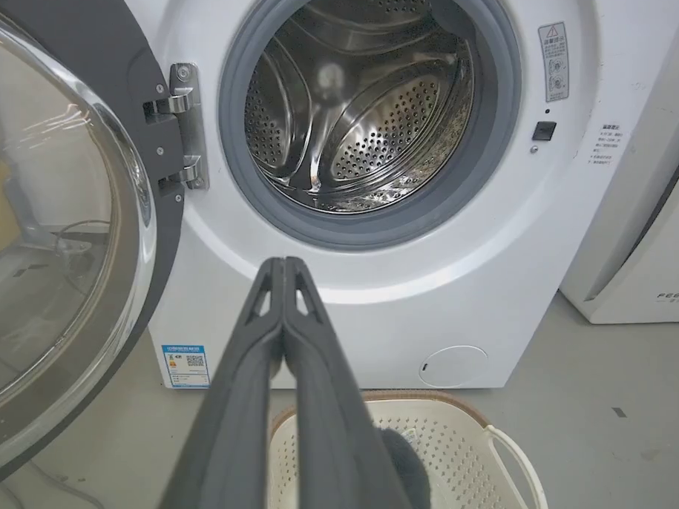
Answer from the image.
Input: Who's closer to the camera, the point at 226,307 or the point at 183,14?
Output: the point at 183,14
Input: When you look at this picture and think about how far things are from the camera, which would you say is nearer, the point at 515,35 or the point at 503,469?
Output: the point at 515,35
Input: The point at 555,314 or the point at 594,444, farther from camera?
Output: the point at 555,314
